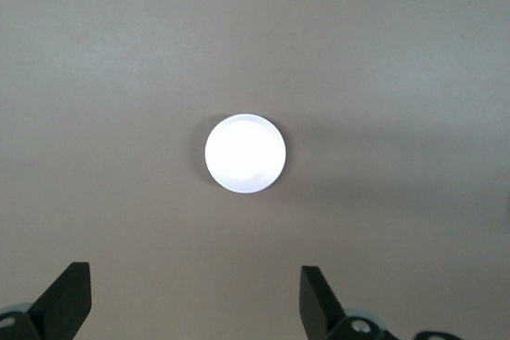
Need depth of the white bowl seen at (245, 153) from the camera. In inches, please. 22.5in
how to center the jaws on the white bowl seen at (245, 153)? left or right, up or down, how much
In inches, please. right: 2.1in, up: 0.9in
